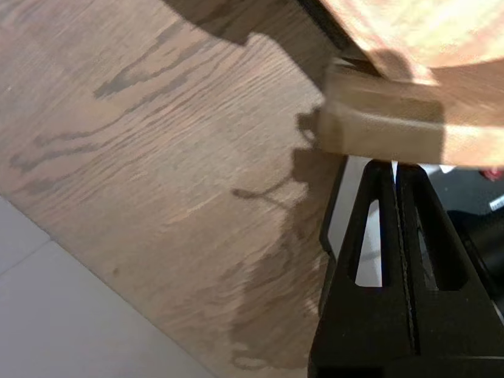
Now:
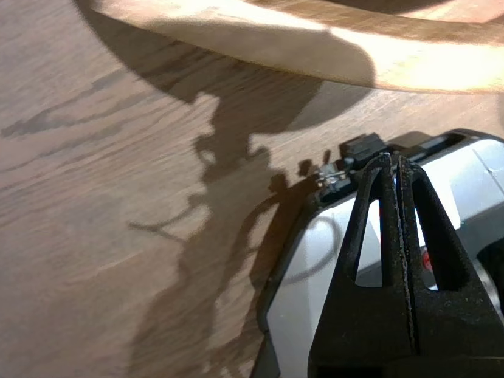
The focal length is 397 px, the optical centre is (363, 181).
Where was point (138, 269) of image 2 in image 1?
[221, 209]
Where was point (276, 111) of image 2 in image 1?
[326, 42]
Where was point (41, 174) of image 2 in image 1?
[129, 128]
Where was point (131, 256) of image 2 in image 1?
[213, 197]
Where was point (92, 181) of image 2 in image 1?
[171, 131]
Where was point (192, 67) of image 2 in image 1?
[240, 8]
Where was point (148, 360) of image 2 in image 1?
[241, 292]
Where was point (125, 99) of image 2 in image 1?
[186, 49]
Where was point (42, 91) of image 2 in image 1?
[118, 51]
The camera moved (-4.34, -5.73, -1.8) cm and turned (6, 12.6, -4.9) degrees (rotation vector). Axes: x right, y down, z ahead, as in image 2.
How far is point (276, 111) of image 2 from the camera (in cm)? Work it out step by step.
In image 1: (326, 42)
Lens distortion: small
Without the rotation = (326, 42) rotated by (-6, -12.6, 4.9) degrees = (248, 76)
Disparity in y = 76 - 111 = -35 px
Pixels from centre = 76 - 181 = -105 px
Depth = (focal length · move down - pixels from centre · move ahead) / disparity = (397 · (-5.73) - (-105) · (-1.8)) / (-35) = (-2274.81 - 189) / (-35) = -2463.81 / (-35) = 70.4 cm
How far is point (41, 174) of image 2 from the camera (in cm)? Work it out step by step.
In image 1: (129, 128)
Lens distortion: too large to triangulate
Depth by eye ≈ 63.2 cm
